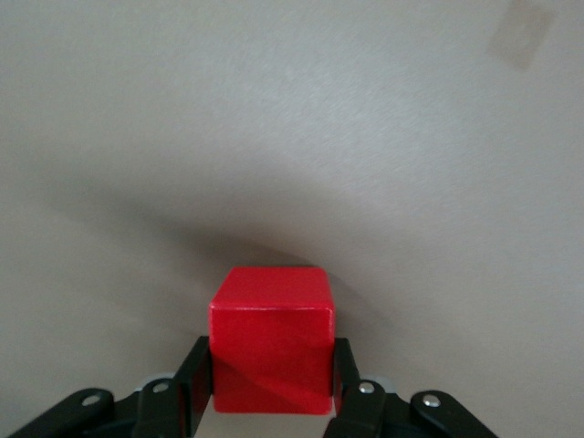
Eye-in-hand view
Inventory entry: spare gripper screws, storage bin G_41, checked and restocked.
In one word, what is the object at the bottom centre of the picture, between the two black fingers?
Cube
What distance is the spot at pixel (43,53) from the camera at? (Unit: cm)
16.9 cm
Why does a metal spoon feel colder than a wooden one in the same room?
Metal conducts heat away from your hand faster than wood does.
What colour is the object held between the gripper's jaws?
Red
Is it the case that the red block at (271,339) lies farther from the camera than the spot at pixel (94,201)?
No
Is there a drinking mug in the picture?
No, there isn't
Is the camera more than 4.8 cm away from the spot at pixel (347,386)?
Yes
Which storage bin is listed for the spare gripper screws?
G_41
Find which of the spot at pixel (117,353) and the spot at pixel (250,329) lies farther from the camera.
The spot at pixel (117,353)
